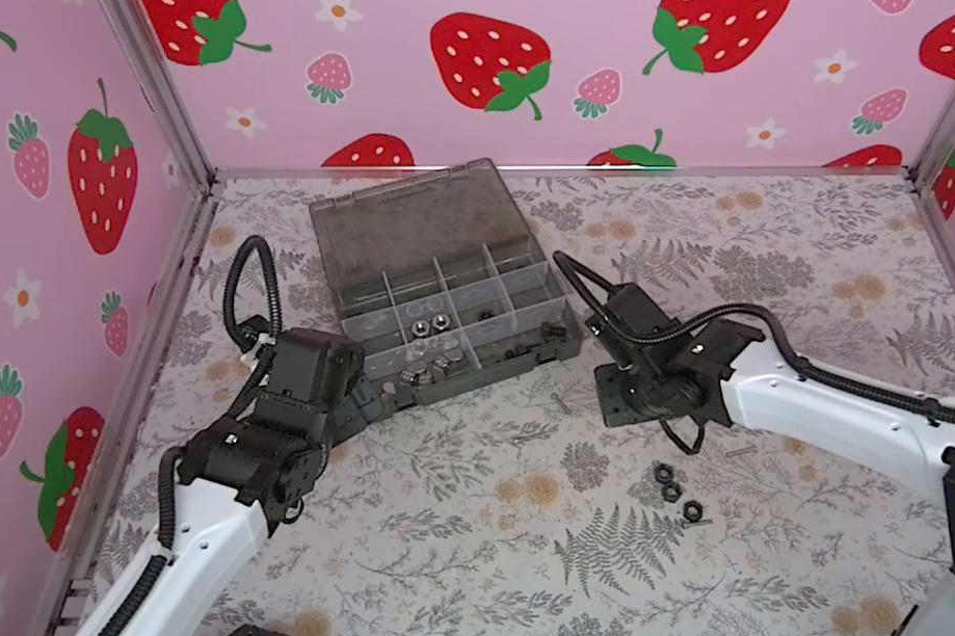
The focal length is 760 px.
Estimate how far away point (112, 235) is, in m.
1.025
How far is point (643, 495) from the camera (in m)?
0.901
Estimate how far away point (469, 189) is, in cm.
121.8
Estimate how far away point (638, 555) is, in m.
0.858
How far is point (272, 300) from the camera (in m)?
0.621
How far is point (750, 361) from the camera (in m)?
0.607
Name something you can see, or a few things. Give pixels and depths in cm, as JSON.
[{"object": "silver wing nut", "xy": [418, 377], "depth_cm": 98.2}, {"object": "clear plastic organizer box", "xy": [447, 286], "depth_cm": 102.2}]
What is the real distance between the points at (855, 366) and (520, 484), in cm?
47.3
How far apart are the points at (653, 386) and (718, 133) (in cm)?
63.6
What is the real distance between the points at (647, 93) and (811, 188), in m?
0.313
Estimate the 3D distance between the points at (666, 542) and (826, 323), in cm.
39.5
